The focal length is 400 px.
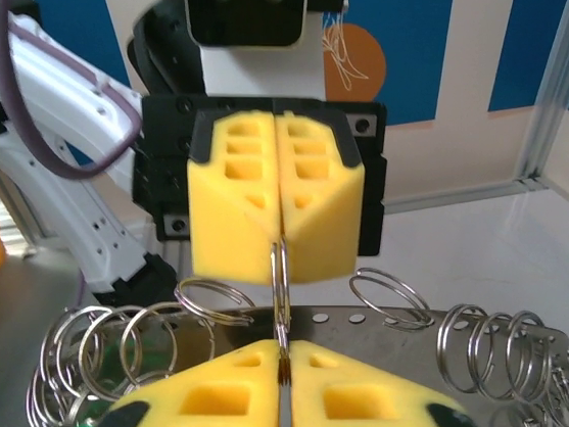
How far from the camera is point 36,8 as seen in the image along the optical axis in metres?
0.345

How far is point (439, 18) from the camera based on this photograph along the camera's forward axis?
659 millimetres

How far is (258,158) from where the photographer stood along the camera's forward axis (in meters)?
0.113

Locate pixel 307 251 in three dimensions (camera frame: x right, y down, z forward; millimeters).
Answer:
(6, 9, 96)

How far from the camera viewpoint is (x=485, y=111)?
2.564 ft

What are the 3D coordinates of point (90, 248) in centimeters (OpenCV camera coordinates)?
(-21.3, 3.9, 43.7)

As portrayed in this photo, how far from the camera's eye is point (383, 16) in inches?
25.30

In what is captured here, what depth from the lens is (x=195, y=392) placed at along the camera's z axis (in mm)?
70

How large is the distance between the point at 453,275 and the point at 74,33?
677 mm

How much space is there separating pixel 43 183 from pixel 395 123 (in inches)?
23.48

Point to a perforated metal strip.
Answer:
(385,328)

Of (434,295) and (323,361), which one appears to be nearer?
(323,361)

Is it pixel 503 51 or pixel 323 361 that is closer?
pixel 323 361

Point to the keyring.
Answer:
(281,269)

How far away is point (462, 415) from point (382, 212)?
115mm

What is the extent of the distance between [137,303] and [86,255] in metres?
0.077

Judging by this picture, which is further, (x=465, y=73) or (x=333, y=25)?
(x=465, y=73)

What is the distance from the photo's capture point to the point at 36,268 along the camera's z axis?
2.267ft

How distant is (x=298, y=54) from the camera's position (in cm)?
16.7
